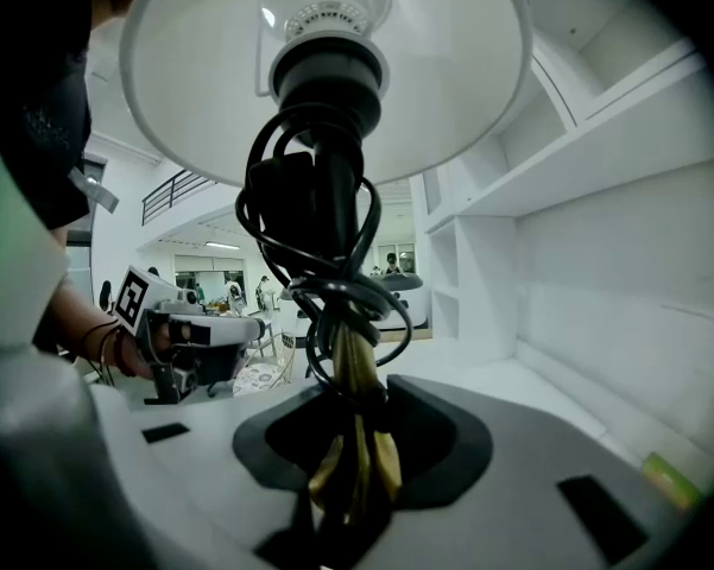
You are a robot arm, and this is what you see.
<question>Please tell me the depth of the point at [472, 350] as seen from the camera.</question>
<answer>50.5 cm</answer>
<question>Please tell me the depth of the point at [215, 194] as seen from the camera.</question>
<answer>237.4 cm</answer>
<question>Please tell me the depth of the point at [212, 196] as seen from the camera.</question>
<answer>238.6 cm</answer>
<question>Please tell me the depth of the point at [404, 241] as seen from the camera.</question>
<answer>389.3 cm</answer>
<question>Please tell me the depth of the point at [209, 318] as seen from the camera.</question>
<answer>15.7 cm</answer>
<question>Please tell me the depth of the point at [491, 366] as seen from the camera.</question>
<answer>47.8 cm</answer>
